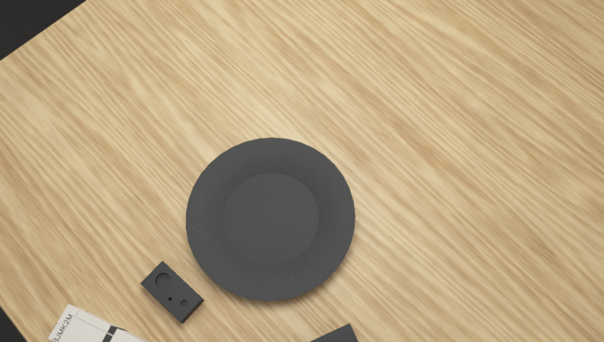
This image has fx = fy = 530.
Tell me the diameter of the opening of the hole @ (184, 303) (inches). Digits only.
0.4
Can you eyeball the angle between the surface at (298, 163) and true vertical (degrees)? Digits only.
76
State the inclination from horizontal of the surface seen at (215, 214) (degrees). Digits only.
20
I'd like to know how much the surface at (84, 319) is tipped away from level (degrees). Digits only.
0
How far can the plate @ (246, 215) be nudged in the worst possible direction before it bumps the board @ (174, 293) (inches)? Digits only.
0.9
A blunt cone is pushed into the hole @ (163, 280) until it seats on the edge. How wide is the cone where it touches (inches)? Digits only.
0.8
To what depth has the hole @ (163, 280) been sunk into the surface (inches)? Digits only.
0.2
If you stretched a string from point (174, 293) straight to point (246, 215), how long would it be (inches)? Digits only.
5.3
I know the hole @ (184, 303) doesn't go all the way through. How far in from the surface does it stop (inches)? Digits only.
0.2
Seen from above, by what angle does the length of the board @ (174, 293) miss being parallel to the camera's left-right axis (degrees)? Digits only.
41
